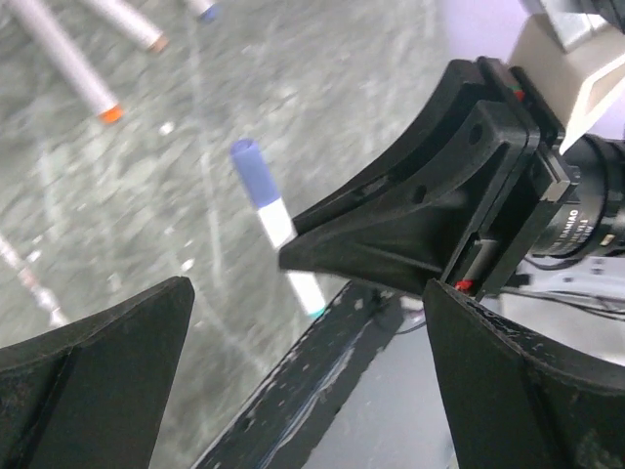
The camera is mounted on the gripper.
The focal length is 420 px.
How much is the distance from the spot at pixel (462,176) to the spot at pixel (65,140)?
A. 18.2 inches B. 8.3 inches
B
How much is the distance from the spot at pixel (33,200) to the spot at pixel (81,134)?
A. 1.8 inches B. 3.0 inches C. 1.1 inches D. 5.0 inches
A
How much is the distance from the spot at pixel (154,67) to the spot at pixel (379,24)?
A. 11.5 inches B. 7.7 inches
A
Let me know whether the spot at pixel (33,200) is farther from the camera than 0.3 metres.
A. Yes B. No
B
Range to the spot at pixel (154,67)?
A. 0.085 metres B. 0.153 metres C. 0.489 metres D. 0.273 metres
D
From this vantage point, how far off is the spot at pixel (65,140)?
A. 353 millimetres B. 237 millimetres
B
